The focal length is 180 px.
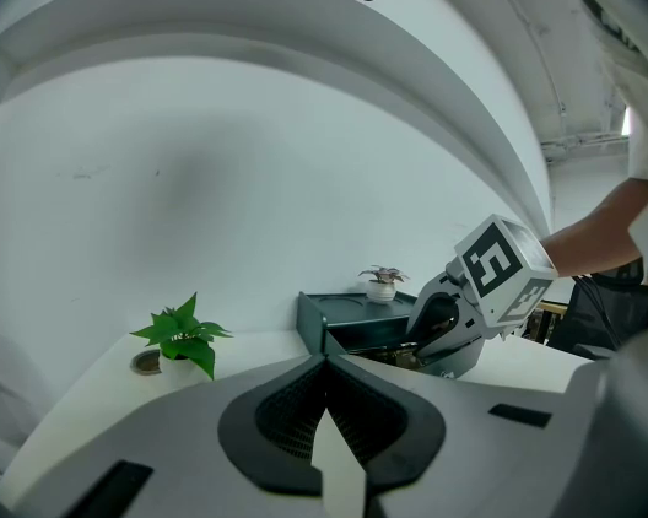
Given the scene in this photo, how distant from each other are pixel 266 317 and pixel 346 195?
1.006ft

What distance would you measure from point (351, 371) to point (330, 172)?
382 millimetres

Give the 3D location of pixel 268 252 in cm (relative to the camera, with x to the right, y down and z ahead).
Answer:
(-10.4, -1.3, 33.7)

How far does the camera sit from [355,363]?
0.09 m

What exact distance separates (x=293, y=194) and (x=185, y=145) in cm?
22.5

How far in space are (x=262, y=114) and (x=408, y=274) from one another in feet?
1.74

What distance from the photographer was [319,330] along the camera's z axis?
0.801ft

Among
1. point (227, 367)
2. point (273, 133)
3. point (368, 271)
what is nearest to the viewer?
point (227, 367)

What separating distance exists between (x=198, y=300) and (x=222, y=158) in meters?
0.26

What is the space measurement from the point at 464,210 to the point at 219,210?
0.82 meters

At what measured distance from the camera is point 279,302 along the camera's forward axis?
35.2 cm

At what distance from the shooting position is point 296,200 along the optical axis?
13.88 inches

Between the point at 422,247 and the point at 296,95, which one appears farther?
the point at 422,247

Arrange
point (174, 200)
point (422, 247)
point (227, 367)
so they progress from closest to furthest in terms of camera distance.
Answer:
1. point (227, 367)
2. point (174, 200)
3. point (422, 247)

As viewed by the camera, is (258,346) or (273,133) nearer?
(258,346)

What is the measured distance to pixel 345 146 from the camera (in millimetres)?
389

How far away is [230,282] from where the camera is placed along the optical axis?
1.024 ft

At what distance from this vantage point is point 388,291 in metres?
0.34

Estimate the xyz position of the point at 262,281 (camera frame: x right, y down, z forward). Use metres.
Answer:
(-0.116, 0.043, 0.336)

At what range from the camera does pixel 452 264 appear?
18.9 cm

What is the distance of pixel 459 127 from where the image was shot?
22.70 inches

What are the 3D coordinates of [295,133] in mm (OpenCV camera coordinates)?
(-60, -261, 339)

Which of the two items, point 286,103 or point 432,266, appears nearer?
point 286,103
